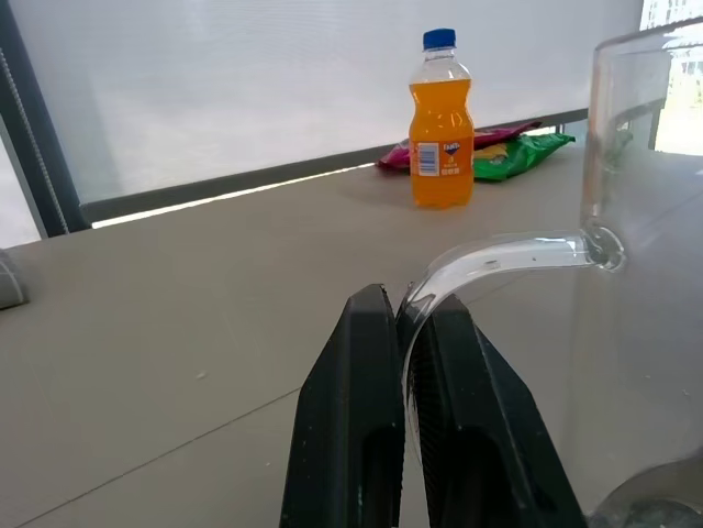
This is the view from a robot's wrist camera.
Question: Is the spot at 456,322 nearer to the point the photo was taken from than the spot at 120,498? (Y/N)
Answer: Y

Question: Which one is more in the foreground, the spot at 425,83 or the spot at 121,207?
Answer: the spot at 425,83

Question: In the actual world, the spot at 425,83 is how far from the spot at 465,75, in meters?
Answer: 0.039 meters

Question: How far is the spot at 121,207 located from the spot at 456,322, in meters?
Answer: 0.665 meters

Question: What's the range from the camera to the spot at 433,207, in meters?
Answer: 0.448 meters

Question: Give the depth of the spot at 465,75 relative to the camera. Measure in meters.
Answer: 0.411 meters

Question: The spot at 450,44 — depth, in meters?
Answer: 0.398 meters

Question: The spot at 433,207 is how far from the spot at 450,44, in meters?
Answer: 0.153 meters

